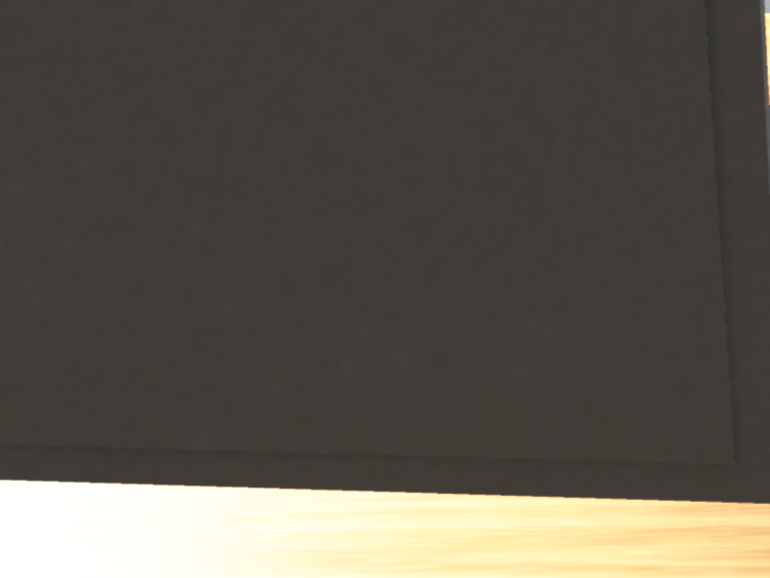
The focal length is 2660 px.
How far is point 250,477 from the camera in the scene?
20.91 inches

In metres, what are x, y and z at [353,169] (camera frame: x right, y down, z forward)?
(-0.006, -0.021, 0.473)

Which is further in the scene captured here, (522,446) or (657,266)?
(522,446)

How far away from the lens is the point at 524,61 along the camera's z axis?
0.45 metres

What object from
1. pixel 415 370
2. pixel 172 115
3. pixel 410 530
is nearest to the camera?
pixel 172 115

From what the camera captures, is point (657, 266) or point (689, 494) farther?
point (689, 494)

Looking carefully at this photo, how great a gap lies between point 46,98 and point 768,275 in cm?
13.2

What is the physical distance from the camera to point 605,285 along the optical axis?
481mm

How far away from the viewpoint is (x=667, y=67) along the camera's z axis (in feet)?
1.46

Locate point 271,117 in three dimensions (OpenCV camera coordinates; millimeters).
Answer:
(-20, -30, 468)

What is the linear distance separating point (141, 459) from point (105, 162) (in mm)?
77

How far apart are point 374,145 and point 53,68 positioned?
0.06m

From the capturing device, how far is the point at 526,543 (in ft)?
2.34

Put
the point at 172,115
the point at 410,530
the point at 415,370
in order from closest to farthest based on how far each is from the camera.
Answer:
the point at 172,115 < the point at 415,370 < the point at 410,530

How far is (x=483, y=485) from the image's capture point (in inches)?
20.52

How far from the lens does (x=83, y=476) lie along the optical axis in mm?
540

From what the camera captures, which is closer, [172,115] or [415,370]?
[172,115]

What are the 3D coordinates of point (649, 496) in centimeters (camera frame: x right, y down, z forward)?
(5.1, 4.0, 51.5)

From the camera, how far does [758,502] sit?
0.51m

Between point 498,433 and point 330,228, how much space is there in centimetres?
5.7

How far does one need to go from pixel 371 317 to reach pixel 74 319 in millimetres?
59

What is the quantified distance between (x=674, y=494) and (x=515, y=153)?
0.09 meters

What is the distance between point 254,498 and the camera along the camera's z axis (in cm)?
74.1
